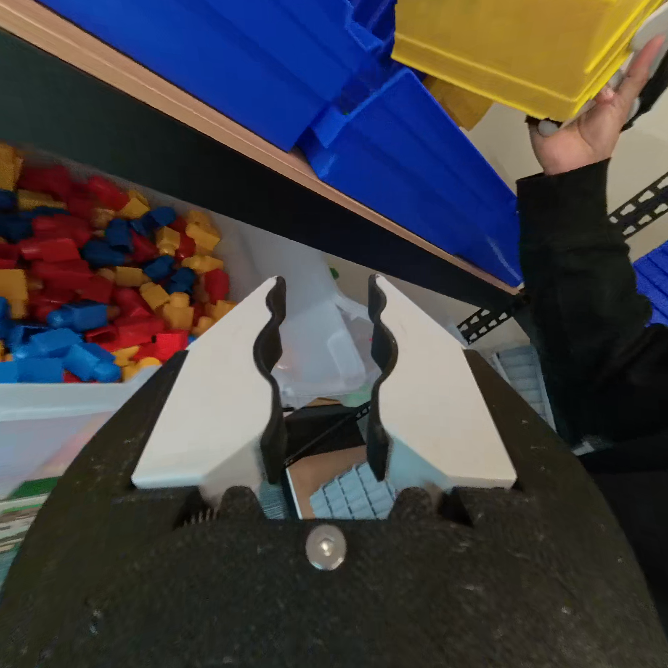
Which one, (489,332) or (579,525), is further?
(489,332)

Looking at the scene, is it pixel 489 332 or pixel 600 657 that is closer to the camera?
pixel 600 657

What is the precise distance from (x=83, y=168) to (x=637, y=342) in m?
0.817

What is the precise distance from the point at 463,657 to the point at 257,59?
0.284 meters

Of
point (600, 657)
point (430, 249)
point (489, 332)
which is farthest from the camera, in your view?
point (489, 332)

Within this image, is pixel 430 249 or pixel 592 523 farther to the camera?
pixel 430 249

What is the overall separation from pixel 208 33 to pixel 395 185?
19.0 centimetres

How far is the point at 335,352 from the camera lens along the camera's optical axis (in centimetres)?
45.4

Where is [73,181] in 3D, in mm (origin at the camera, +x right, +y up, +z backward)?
(-429, 254, -543)

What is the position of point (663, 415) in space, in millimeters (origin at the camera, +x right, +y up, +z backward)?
(344, -83, -361)

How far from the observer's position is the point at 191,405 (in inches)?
3.10

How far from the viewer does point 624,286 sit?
37.8cm

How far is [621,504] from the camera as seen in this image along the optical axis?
283 mm

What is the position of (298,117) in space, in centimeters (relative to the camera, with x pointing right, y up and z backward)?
(-2.7, 16.9, -25.4)

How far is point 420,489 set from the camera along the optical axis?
0.064 metres

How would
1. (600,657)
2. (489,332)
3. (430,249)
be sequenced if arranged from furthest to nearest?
1. (489,332)
2. (430,249)
3. (600,657)

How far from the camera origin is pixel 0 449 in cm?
28.0

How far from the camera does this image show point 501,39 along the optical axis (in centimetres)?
28.7

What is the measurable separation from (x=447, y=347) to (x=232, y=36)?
233 mm

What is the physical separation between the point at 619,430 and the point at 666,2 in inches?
16.45

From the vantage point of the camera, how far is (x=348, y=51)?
22.3 cm

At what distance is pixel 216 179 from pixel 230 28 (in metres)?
0.091

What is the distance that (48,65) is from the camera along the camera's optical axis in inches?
6.46
